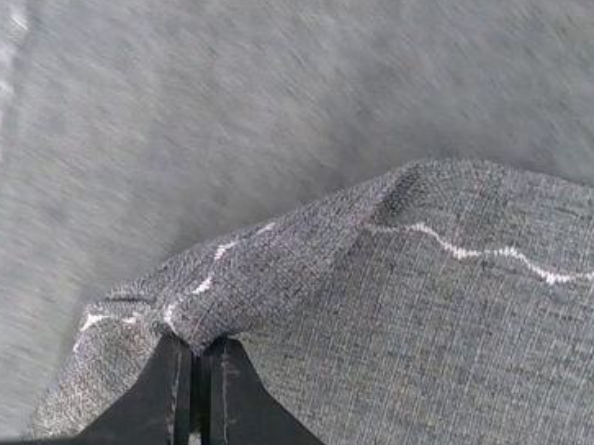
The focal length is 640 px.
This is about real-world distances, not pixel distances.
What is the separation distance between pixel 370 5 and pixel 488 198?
0.061 meters

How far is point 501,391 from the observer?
17.3 cm

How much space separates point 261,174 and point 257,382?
93mm

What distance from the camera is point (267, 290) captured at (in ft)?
0.481

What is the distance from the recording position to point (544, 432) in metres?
0.171

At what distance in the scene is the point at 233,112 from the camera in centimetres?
19.3

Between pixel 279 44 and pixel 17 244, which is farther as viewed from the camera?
pixel 17 244

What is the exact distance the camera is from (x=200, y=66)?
0.640ft

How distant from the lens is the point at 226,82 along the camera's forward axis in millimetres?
193

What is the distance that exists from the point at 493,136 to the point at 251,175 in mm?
67

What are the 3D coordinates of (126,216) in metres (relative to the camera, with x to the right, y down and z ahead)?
(-0.055, -0.002, 0.204)

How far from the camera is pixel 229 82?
0.632ft

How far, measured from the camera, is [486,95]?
0.174 metres

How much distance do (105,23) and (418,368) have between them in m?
0.142

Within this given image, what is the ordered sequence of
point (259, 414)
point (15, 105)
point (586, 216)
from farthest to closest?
point (15, 105), point (586, 216), point (259, 414)

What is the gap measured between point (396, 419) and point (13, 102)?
0.161 metres

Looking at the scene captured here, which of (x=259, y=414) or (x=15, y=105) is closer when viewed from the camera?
(x=259, y=414)

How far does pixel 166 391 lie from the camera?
0.101 metres

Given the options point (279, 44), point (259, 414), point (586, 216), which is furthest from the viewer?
point (279, 44)

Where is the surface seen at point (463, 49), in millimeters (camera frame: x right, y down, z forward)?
(42, -44, 175)

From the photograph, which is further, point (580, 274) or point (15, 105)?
point (15, 105)

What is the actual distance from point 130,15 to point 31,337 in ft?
0.375

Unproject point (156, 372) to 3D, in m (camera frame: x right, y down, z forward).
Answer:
(-0.025, 0.027, 0.112)
